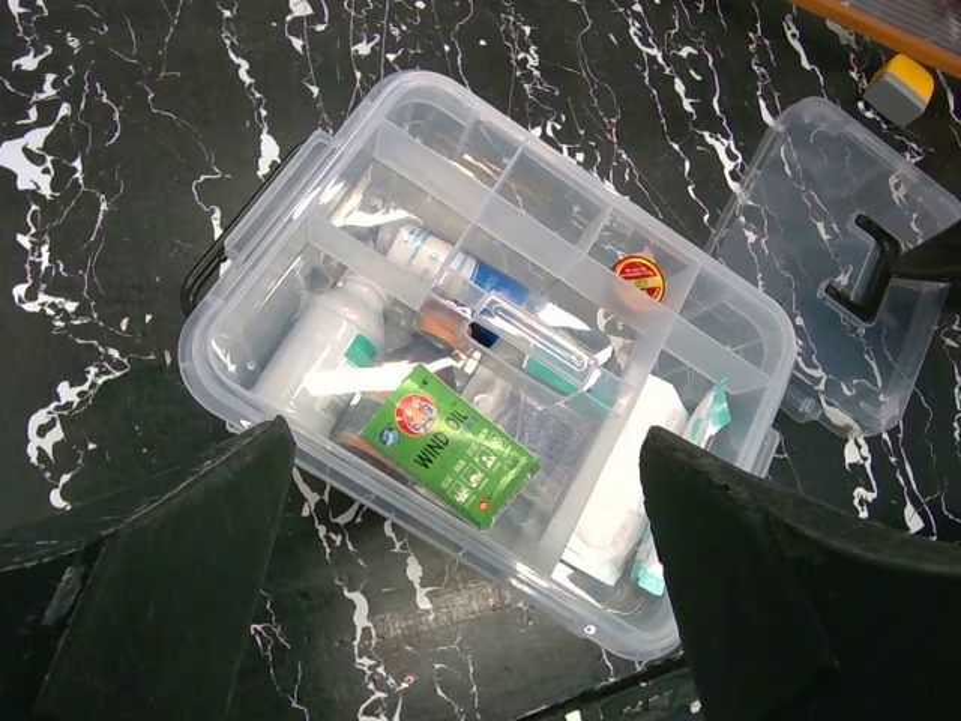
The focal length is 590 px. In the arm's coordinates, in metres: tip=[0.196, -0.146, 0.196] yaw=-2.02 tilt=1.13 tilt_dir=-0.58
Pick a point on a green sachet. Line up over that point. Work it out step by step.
Green sachet: at (451, 443)
Going straight down, the gripper lands at: (421, 459)
Offset right in the picture ~ 0.010 m
Offset up in the picture ~ 0.006 m
Picture right, in the arm's axes = (cos(yaw), sin(yaw)) = (cos(-2.02), sin(-2.02)) = (-0.434, -0.901)
Picture up, in the arm's axes = (-sin(yaw), cos(yaw)) = (0.901, -0.434)
Move = offset right * picture right + offset up * picture up = 0.010 * (-0.434, -0.901) + 0.006 * (0.901, -0.434) = (0.001, -0.012) m
New position = tip + move = (0.196, -0.146) + (0.001, -0.012) = (0.197, -0.158) m
Distance to move = sqrt(0.001**2 + (-0.012)**2) = 0.012 m
Lined up already (within 0.02 m)? 0.012 < 0.02, so yes
